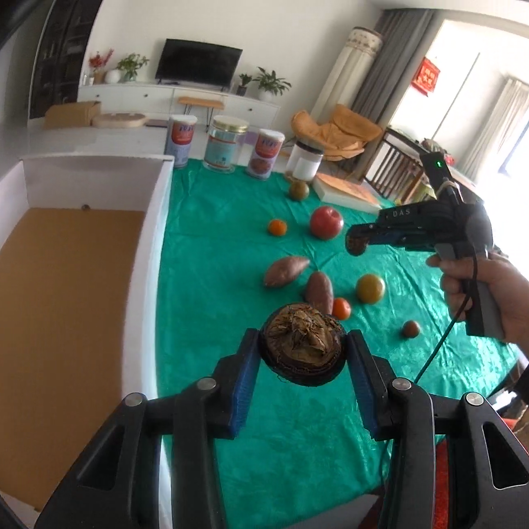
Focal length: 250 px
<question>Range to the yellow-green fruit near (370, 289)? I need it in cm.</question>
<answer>39.8</answer>
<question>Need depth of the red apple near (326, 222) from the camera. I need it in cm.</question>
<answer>47.5</answer>
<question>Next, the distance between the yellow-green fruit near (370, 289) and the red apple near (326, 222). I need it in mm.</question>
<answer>157</answer>
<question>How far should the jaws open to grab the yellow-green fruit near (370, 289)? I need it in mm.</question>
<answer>49</answer>
